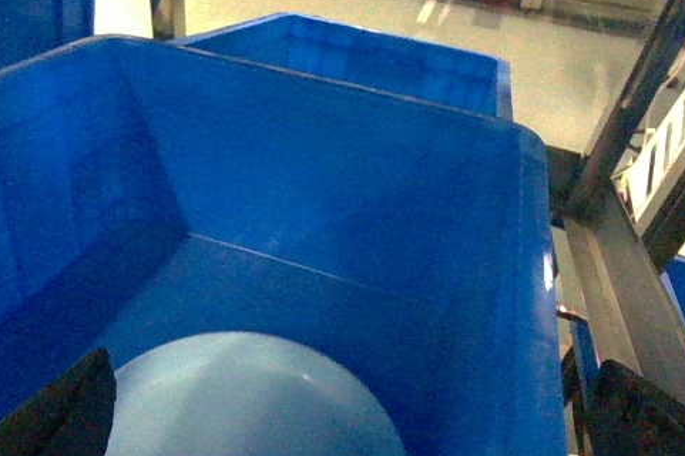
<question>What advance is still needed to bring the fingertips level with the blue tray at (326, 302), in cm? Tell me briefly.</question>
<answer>30cm or so.</answer>
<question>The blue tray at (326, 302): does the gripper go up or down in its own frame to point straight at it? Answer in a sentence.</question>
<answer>Move the gripper down.</answer>
